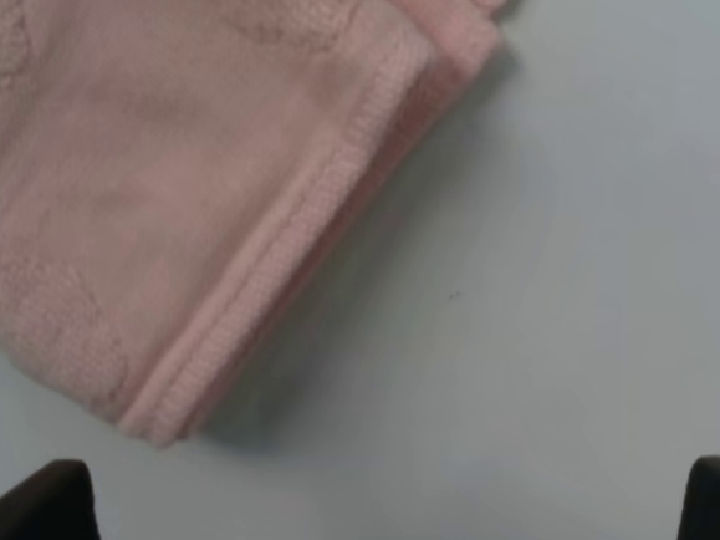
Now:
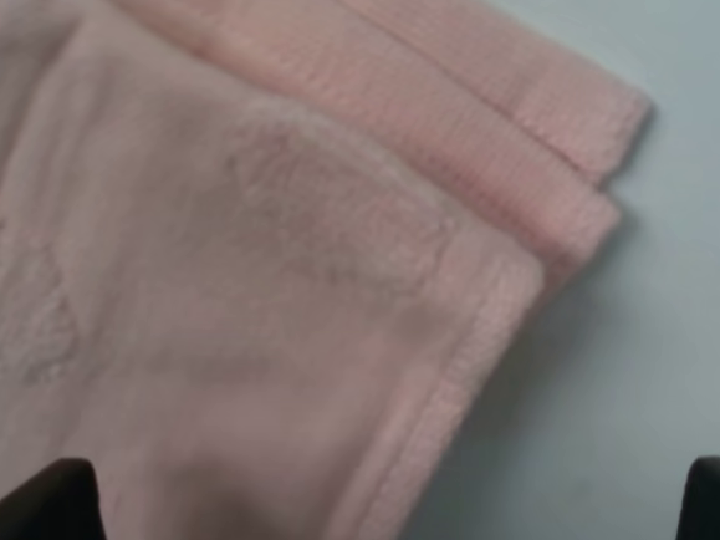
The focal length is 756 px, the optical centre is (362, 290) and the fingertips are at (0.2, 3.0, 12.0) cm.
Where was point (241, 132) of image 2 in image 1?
out of view
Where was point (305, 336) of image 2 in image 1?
[231, 87]
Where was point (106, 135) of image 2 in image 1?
out of view
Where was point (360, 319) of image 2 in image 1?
[280, 73]
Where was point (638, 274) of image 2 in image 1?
[517, 113]
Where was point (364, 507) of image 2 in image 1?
[265, 246]
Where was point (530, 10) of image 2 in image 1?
out of view
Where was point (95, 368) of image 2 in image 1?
[40, 87]
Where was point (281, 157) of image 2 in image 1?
out of view
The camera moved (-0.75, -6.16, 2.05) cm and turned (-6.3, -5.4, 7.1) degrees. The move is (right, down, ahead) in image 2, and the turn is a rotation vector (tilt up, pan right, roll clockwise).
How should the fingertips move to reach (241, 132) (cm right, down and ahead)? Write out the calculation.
Match in image 1: out of view, so can't triangulate
Estimated depth ≈ 11.7 cm
Right of the camera = (x - centre x) · depth / focal length = (241 - 362) · 11.7 / 756 = -1.9 cm
Down from the camera = (y - centre y) · depth / focal length = (132 - 290) · 11.7 / 756 = -2.4 cm
From the fingertips = (right, down, depth) - fingertips = (-1.9, -2.4, 11.7) - (0.2, 3.0, 12.0) = (-2.1, -5.4, -0.3) cm
Is that point where the fingertips would close? no
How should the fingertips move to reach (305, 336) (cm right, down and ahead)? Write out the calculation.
Match in image 1: (231, 87)
Lens distortion: small
Corrected for the turn = (231, 87) rotated by (6.3, 5.4, -7.1) degrees = (270, 12)
Shift in y = 12 - 336 = -324 px
Pixels from centre = 12 - 290 = -278 px
Depth = (focal length · move down - pixels from centre · move ahead) / shift = (756 · (-6.16) - (-278) · 2.05) / (-324) = (-4656.96 - (-569.9)) / (-324) = -4087.06 / (-324) = 12.6 cm
Right of the camera = (x - centre x) · depth / focal length = (305 - 362) · 12.6 / 756 = -0.9 cm
Down from the camera = (y - centre y) · depth / focal length = (336 - 290) · 12.6 / 756 = 0.8 cm
From the fingertips = (right, down, depth) - fingertips = (-0.9, 0.8, 12.6) - (0.2, 3.0, 12.0) = (-1.1, -2.2, 0.6) cm
Is that point where the fingertips would close? no
